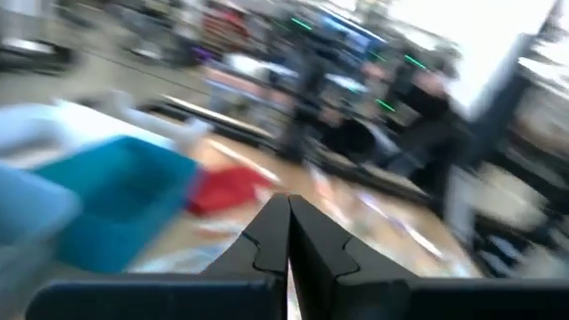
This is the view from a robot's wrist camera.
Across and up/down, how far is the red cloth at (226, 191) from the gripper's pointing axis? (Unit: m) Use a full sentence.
The sideways and vertical offset from the gripper's axis to the red cloth at (226, 191) is 0.059 m left and 0.170 m down.
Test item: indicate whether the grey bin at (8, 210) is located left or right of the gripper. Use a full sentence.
The grey bin at (8, 210) is positioned to the gripper's left.
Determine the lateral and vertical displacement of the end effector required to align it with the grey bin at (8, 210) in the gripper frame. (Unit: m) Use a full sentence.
The in-plane displacement from the gripper axis to the grey bin at (8, 210) amounts to 0.233 m left and 0.085 m down.
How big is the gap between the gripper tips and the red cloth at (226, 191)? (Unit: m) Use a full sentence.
The separation between the fingertips and the red cloth at (226, 191) measures 0.411 m.
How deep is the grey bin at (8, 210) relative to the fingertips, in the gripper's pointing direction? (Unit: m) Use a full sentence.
Depth-wise, along the approach, the grey bin at (8, 210) lies in front of the fingers by 0.153 m.
